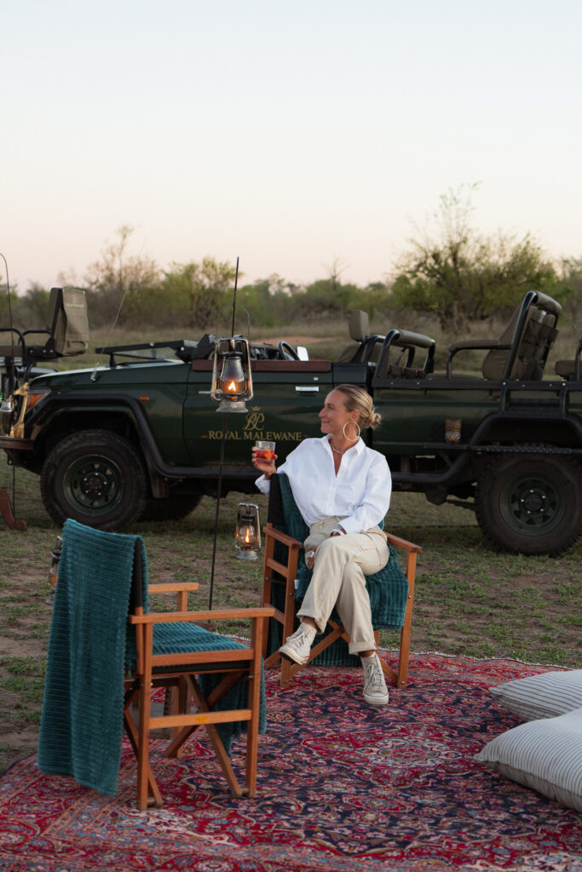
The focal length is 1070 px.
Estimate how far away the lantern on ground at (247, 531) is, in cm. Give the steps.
Edges: (247, 503), (247, 560)
Real size ≈ 34.6 cm
Size in the image = 560 − 503 = 57 px
Depth = focal length × real size ÷ size in the image = 1070 × 34.6 ÷ 57 = 649.5 cm
